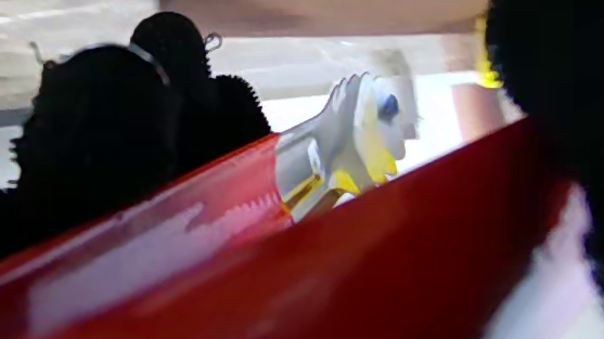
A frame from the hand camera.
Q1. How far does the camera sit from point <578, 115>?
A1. About 3 inches from the camera.

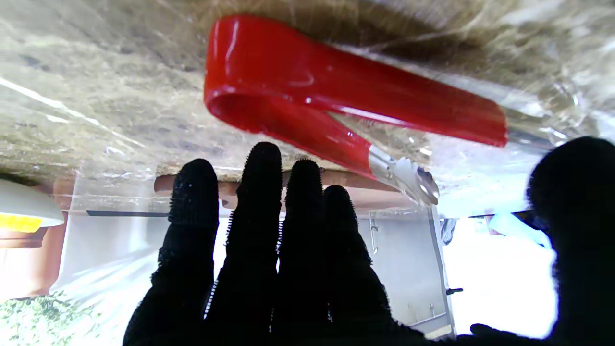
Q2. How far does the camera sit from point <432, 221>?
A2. About 40 inches from the camera.

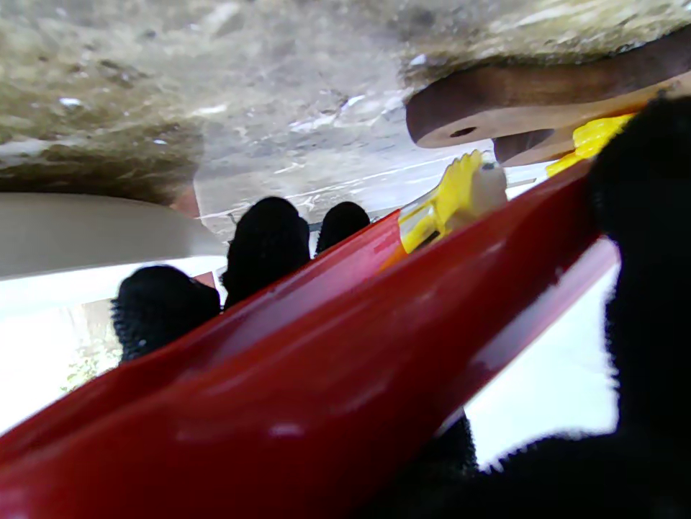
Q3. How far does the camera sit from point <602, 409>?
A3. About 24 inches from the camera.

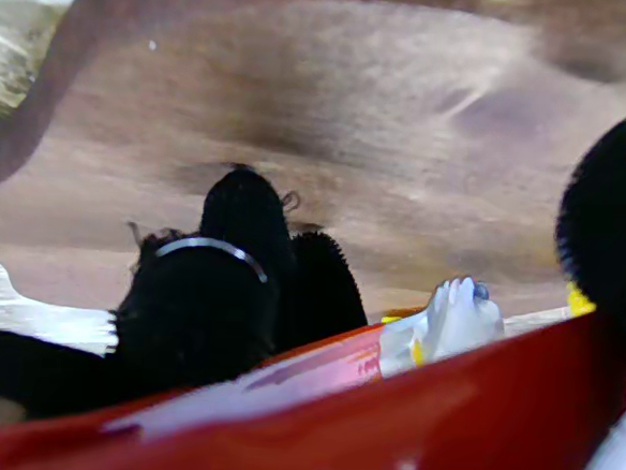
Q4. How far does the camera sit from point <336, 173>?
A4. About 5 inches from the camera.

